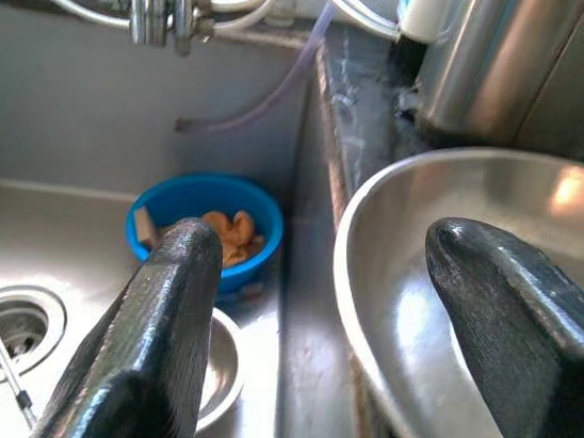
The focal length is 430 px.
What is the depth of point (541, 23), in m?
0.223
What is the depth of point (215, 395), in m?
0.355
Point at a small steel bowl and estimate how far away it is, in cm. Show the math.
Pixel: (222, 387)
Edges: (217, 418), (232, 319)
Apparent size = sqrt((232 - 217)**2 + (418 - 319)**2) = 100 px
True size ~ 8.0 cm
Depth = focal length * true size / apparent size = 430 * 8.0 / 100 = 34.4 cm
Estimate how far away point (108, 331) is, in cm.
6.2
